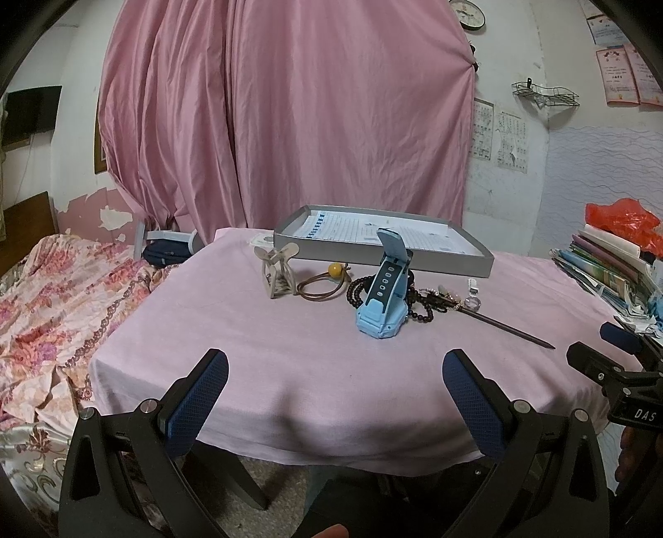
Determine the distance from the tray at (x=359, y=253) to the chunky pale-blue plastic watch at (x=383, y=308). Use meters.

Roughly 0.159 metres in a straight line.

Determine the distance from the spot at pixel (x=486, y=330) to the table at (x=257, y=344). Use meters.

Roughly 0.233 metres in a straight line.

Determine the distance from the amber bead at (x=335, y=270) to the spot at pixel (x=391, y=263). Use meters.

Roughly 0.100 metres in a straight line.

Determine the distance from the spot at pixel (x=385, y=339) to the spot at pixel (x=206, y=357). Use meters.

Roughly 0.167 metres in a straight line.

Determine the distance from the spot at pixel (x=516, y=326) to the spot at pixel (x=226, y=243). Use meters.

Roughly 0.449 metres in a straight line.

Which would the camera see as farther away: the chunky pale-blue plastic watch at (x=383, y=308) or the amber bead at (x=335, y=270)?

Looks like the amber bead.

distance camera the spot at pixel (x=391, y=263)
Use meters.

Maybe 0.215 metres.

